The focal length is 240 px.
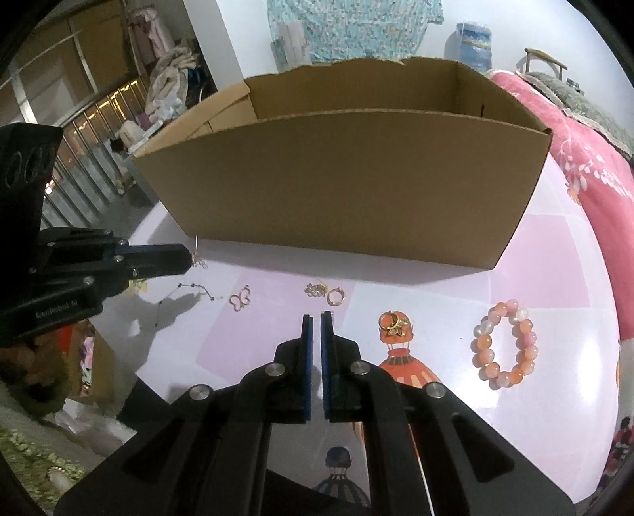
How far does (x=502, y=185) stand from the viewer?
0.304ft

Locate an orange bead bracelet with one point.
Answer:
[503,343]

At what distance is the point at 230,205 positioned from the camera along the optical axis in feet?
0.58

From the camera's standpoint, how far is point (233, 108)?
0.27m

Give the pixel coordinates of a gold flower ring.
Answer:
(395,326)

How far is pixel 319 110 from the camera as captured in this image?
0.939ft

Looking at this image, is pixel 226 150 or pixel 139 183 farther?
pixel 139 183

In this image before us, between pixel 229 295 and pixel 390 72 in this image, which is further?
pixel 390 72

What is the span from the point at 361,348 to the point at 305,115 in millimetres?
133

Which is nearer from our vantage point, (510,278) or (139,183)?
(510,278)

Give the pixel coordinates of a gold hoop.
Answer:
(336, 296)

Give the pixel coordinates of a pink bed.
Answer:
(594, 158)

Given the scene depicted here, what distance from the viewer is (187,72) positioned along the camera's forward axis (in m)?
1.25

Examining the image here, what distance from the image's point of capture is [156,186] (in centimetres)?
18.2

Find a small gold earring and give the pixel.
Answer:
[196, 258]

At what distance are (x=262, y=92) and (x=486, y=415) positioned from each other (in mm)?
418

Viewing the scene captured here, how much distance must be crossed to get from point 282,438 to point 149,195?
1623 millimetres

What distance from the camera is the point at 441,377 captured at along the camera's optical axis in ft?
0.39

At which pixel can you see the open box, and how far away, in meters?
(356,190), 0.131 meters

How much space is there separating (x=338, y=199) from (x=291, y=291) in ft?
0.25

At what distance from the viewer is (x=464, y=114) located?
0.617 feet

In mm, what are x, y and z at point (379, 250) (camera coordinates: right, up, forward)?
(47, 8, 172)

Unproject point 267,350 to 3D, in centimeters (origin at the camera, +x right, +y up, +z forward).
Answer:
(-3.1, -5.9, 15.3)
